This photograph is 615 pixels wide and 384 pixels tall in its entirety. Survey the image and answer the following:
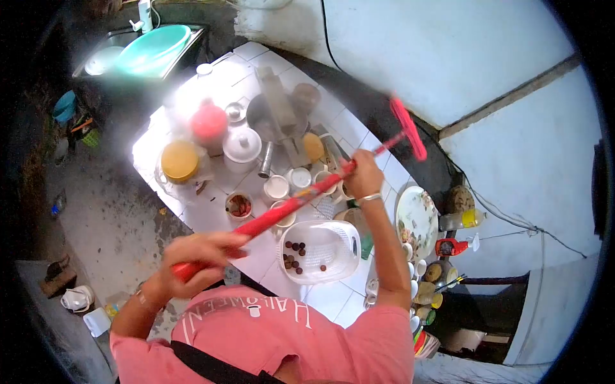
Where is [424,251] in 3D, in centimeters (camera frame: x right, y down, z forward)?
(56.1, 28.9, 77.5)

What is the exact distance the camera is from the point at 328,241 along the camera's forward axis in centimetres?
62.0

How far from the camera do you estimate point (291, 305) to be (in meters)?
0.26

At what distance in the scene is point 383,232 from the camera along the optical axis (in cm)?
36.5

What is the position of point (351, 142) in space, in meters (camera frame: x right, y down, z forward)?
(0.185, -0.194, 0.766)

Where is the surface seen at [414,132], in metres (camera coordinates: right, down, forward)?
(0.503, -0.269, 0.788)

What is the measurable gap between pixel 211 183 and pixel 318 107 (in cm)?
49.0

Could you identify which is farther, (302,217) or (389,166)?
(389,166)

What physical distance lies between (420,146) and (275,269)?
2.671ft

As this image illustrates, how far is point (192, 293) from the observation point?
0.17m

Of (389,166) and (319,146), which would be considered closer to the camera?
(319,146)

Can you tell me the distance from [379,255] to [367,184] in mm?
148

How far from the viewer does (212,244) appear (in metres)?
0.19

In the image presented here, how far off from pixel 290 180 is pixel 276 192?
0.05 m

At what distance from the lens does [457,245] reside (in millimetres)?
708

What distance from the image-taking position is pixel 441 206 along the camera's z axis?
898 mm

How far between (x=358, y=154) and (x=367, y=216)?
131 millimetres

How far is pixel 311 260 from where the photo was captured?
0.58 metres

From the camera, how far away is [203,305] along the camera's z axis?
21.4cm

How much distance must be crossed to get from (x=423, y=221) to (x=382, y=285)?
0.64m
